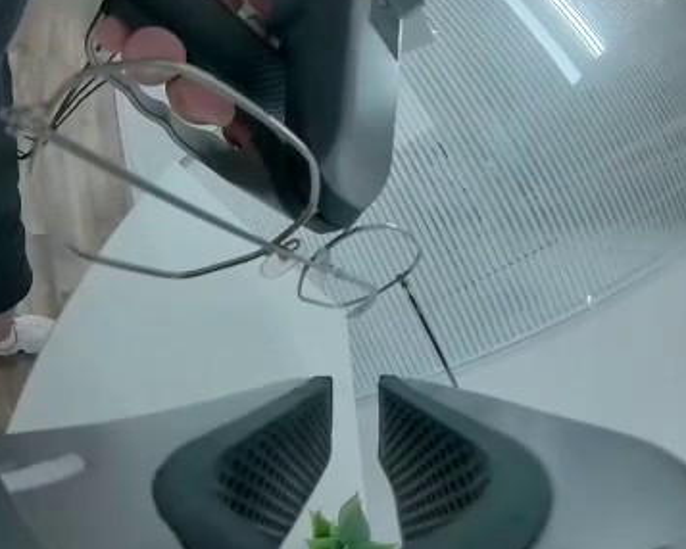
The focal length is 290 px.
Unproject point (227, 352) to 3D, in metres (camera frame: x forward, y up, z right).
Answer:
(0.429, -0.121, -0.175)

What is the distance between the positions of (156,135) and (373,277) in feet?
3.21

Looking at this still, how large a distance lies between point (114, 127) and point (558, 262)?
5.512ft

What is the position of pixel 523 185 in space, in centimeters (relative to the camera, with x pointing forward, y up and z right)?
(62.2, 21.2, 45.0)

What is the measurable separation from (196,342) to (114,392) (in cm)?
13.5

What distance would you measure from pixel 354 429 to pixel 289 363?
26.1cm

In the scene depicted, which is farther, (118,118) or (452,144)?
(118,118)

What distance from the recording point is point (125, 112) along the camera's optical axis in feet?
3.18

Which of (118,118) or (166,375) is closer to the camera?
(166,375)

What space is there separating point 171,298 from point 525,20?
104.9 cm

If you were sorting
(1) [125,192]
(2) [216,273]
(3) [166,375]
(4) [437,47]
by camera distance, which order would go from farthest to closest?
1. (1) [125,192]
2. (4) [437,47]
3. (2) [216,273]
4. (3) [166,375]

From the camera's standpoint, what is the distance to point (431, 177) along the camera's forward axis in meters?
0.69

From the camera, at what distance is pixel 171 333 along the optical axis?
1.182 feet

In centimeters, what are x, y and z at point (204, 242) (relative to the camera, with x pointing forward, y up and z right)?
(47.3, 5.0, -23.9)

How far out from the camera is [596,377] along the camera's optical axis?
0.53 m

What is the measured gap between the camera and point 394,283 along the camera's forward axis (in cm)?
75.4

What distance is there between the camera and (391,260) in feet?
2.49

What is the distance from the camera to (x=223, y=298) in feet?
1.53

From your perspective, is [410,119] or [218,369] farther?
[410,119]

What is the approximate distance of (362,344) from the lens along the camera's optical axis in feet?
2.68

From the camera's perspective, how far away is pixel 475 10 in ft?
1.85

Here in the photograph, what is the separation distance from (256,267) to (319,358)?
0.775 feet

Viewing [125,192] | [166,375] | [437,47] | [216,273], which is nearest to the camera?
[166,375]
